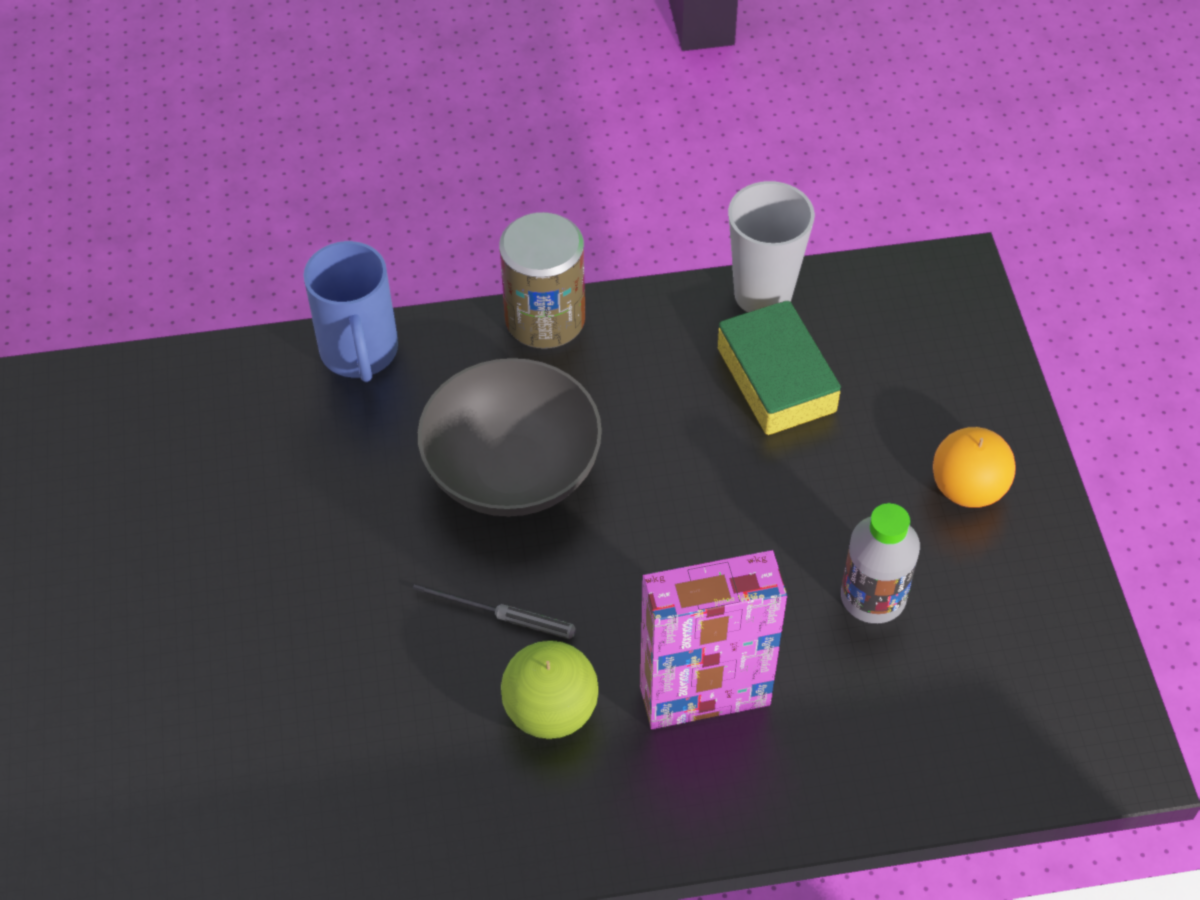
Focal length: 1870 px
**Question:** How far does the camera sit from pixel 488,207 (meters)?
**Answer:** 2.70 meters.

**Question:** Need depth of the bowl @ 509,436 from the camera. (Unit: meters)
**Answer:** 1.65 meters.

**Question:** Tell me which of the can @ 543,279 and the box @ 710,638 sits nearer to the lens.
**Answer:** The box.

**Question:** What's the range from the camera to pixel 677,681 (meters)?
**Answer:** 1.43 meters.

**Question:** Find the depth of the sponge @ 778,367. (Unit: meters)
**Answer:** 1.65 meters.

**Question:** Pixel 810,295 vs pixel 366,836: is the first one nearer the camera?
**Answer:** No.

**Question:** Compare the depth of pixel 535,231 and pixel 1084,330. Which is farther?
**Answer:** Pixel 1084,330.

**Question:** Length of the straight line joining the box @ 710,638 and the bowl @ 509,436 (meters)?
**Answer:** 0.34 meters.

